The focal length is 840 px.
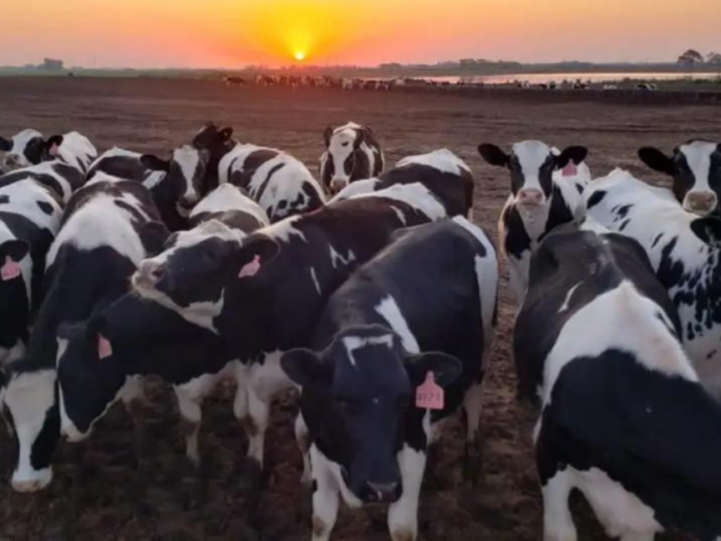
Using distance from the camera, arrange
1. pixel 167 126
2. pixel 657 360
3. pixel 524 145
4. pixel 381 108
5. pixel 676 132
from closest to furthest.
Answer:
pixel 657 360 → pixel 524 145 → pixel 676 132 → pixel 167 126 → pixel 381 108

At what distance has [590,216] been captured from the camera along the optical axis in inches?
282

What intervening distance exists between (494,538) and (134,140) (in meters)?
22.4

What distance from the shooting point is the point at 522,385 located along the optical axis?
5227 mm

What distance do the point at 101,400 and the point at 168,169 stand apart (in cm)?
468

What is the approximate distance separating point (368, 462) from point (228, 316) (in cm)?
200

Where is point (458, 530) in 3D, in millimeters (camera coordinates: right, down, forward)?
(595, 1584, 5161)

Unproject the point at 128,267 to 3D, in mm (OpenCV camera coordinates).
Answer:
(-1696, -20, 6111)

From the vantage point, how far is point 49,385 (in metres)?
5.32

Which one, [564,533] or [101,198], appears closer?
[564,533]

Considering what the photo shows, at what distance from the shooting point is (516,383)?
7.31 metres

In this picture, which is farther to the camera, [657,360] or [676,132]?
[676,132]

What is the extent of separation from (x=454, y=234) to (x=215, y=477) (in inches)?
92.3

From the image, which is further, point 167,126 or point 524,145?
point 167,126

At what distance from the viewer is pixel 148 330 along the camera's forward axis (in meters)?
5.45

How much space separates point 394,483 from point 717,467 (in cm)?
136

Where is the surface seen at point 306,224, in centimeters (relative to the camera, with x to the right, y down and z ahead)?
(-38, -32, 596)

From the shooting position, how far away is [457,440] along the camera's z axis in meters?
6.32

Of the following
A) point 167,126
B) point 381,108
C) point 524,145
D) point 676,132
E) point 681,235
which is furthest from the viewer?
point 381,108

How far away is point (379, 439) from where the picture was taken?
3877 mm

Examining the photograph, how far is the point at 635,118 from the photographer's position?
2939cm

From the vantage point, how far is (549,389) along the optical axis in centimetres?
432

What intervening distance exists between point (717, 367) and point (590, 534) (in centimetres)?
136
